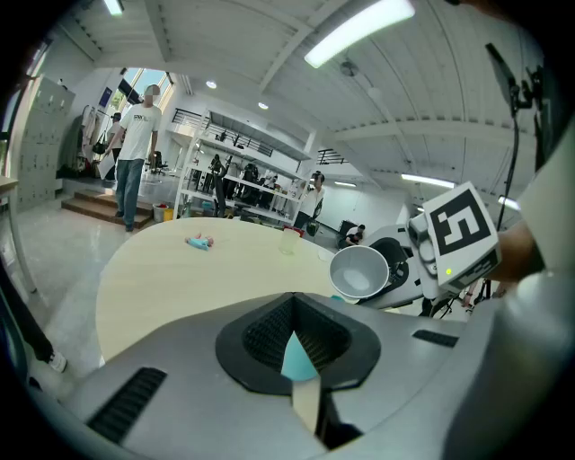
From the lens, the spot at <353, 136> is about 2.4 m away.
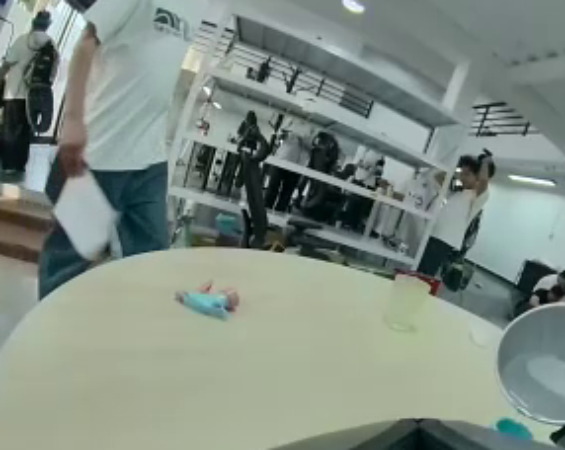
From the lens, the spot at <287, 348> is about 0.4 m away.
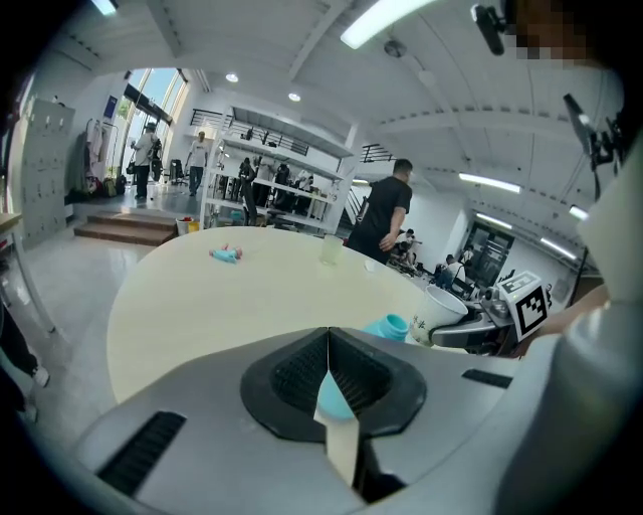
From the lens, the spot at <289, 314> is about 0.3 m away.
